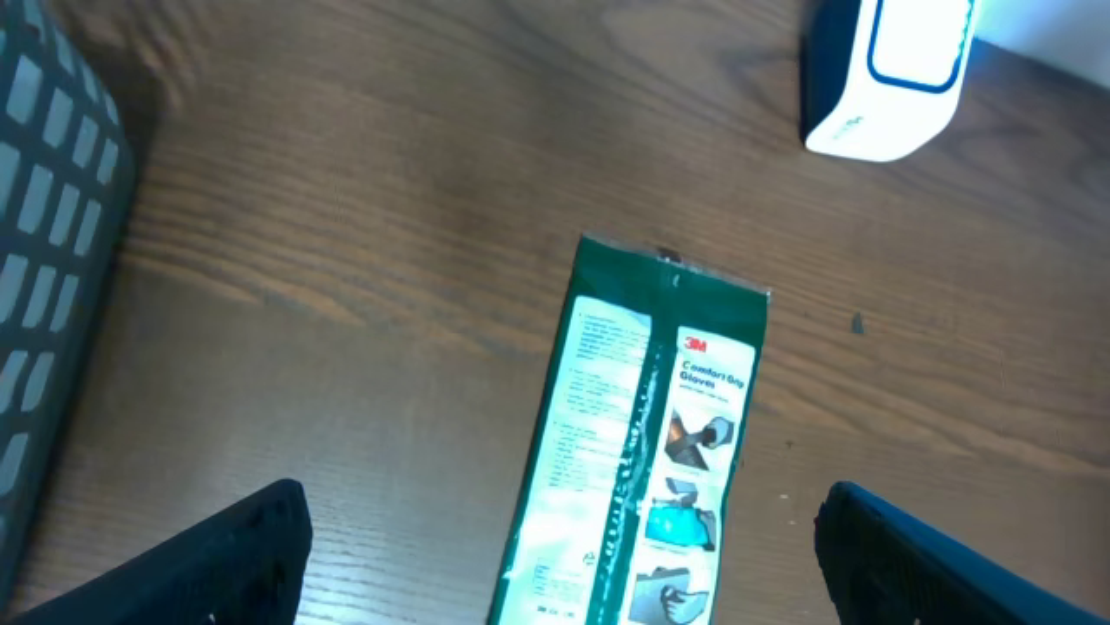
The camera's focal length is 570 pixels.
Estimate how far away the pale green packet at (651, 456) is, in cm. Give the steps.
Actual span ≈ 13.1 cm
Edge pixels: (535, 429), (731, 476)
Span in pixels = √((731 − 535)² + (476 − 429)²) = 202 px
Depth = focal length × actual span ÷ span in pixels = 570 × 13.1 ÷ 202 = 37.0 cm
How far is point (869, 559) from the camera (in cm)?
8.0
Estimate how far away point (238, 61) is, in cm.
34.3
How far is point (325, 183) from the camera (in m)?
0.345
